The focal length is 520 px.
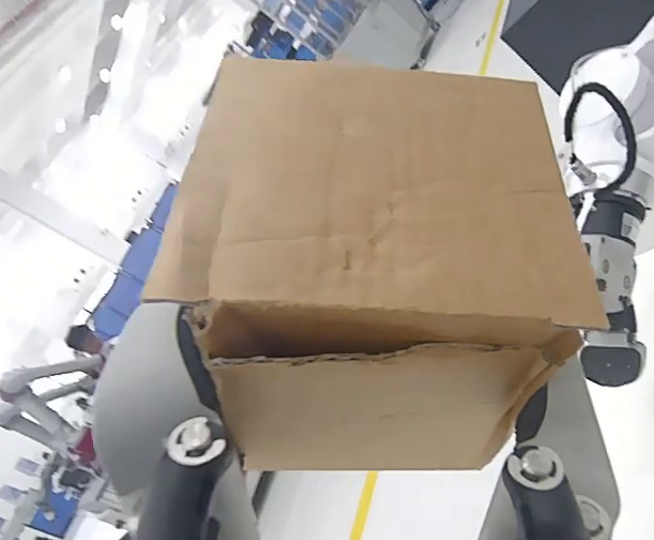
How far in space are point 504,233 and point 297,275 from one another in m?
0.043

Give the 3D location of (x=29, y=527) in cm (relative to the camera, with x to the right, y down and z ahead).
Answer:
(-380.5, 324.1, 625.7)

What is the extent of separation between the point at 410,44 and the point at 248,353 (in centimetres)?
675.3

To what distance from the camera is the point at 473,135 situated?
0.401ft

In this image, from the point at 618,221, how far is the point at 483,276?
0.384 metres

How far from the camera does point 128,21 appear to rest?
823.8cm

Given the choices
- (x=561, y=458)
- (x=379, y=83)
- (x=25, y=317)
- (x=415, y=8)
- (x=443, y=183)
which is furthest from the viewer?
(x=25, y=317)

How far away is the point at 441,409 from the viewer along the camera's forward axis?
114 millimetres

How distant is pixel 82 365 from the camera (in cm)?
325.9

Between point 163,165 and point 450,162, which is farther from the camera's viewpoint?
point 163,165

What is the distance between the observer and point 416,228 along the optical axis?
103 mm

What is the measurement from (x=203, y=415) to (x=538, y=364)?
6.7cm

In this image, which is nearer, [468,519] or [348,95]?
[348,95]

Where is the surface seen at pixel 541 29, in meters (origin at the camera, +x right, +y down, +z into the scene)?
(0.453, -0.509, 1.107)

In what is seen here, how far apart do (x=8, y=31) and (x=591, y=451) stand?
8.638m

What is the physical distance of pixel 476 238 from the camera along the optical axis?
0.335 ft

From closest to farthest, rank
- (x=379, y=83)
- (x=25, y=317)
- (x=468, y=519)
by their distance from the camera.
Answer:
(x=379, y=83) < (x=468, y=519) < (x=25, y=317)

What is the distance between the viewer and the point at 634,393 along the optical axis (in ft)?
2.005

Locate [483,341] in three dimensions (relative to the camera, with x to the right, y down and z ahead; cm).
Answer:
(3.0, 1.4, 9.6)

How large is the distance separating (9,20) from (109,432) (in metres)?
8.739

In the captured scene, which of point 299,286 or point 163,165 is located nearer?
point 299,286

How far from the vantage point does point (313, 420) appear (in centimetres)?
11.8

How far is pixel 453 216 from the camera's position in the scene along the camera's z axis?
10.6cm
